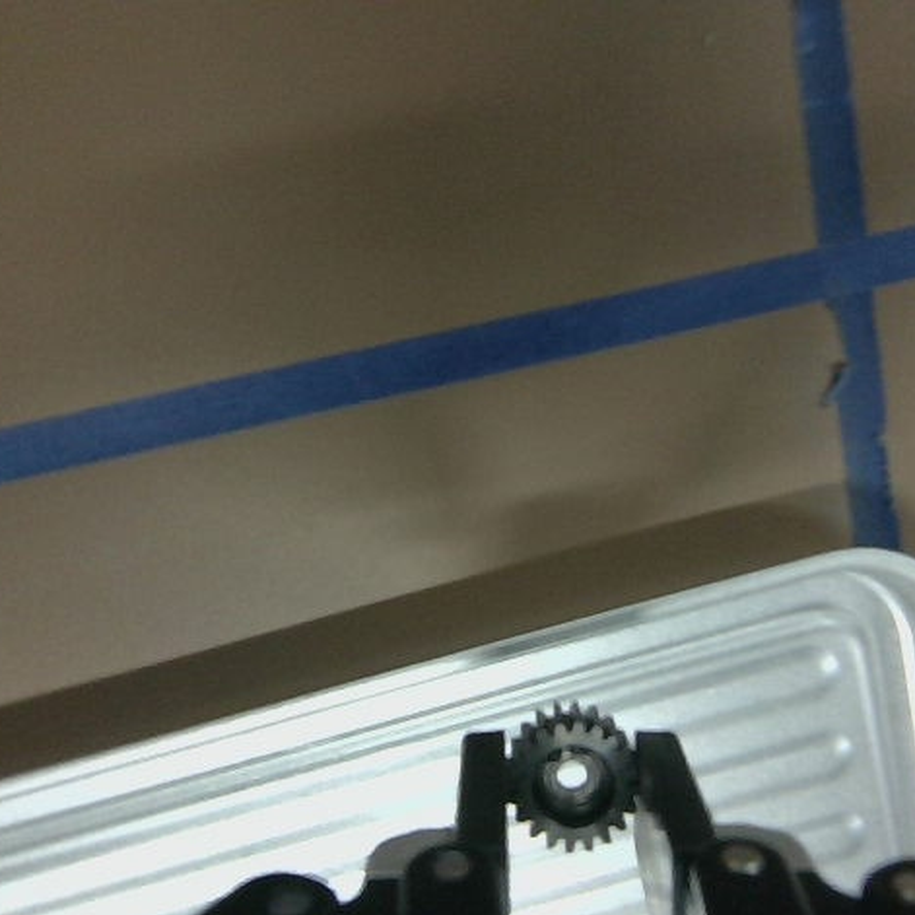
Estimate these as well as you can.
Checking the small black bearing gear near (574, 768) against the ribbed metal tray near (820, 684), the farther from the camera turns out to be the ribbed metal tray.
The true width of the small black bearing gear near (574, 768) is 1.9 cm.
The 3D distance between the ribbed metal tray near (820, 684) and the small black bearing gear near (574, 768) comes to 7.3 cm.
